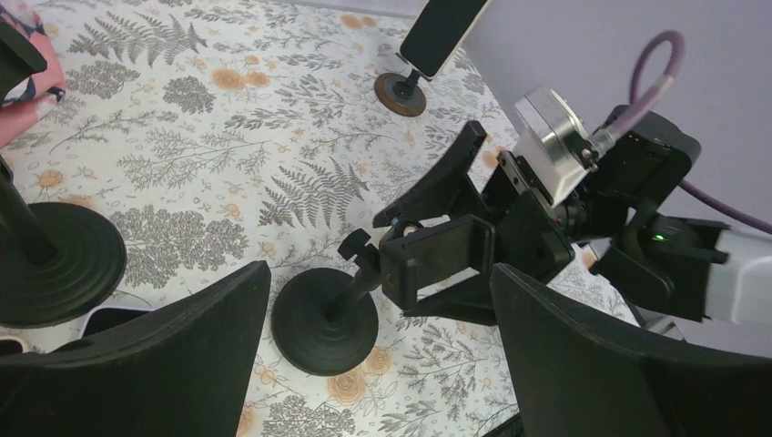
Measured against the claw, the phone stand seen at [325, 313] lies left.
The fingertips would come level with the phone stand seen at [325, 313] after a forward move of 10.3 cm.
